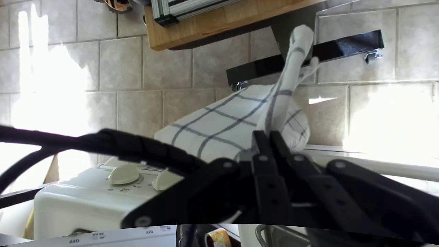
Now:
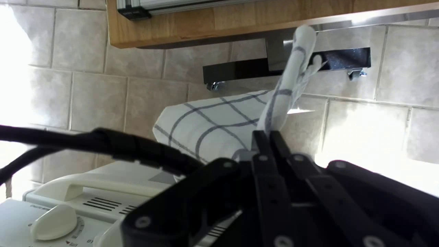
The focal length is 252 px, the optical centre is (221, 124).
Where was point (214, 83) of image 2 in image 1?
[238, 83]
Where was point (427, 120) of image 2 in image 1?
out of view
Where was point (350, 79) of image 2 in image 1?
[367, 62]
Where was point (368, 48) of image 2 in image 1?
[379, 30]
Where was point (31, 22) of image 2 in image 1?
[81, 55]
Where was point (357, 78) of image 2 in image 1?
[373, 60]
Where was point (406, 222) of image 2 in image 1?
on the gripper
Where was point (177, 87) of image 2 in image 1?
[206, 93]
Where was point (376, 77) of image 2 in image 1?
[394, 57]
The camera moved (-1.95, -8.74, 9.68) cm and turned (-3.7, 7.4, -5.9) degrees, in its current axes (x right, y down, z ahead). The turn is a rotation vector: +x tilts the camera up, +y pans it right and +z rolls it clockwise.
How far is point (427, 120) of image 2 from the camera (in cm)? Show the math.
Match in image 1: out of view, so can't triangulate
Depth ≈ 98.0 cm
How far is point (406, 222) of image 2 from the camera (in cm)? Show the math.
Match in image 1: it moves with the camera, so can't triangulate
Depth ≈ 9.7 cm
